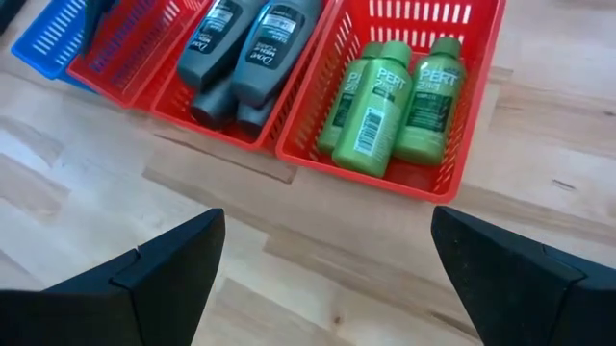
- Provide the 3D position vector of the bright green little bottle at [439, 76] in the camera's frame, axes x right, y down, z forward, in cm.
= (9.9, -7.2, 23.4)
